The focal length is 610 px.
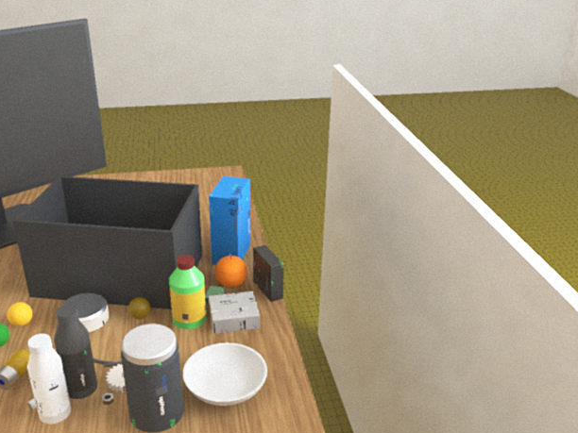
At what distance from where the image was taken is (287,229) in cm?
276.5

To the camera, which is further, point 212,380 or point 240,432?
point 212,380

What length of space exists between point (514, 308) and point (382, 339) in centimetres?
59.9

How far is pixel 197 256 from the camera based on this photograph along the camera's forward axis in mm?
1281

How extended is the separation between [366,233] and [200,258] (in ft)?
1.379

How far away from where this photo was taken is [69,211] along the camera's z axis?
4.264ft

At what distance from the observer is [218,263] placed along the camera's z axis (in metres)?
1.203

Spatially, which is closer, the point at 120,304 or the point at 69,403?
the point at 69,403

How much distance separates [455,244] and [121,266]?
23.33 inches

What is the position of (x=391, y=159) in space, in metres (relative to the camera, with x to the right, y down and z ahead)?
(0.213, -0.118, 1.284)

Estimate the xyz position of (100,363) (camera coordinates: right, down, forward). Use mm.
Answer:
(-316, 247, 1010)

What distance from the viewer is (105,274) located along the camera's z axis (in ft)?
3.698

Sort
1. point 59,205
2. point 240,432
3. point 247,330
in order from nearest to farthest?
point 240,432, point 247,330, point 59,205

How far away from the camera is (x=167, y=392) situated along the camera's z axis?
0.857 meters

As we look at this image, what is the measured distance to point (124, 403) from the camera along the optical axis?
3.076 feet

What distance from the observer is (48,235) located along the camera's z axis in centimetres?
109.9

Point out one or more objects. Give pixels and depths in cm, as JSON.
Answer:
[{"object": "bottle", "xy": [75, 353], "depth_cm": 90.0}, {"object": "ball", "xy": [139, 308], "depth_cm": 109.9}, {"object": "battery", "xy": [12, 370], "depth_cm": 95.3}]

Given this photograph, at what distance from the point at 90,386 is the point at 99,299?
8.20 inches
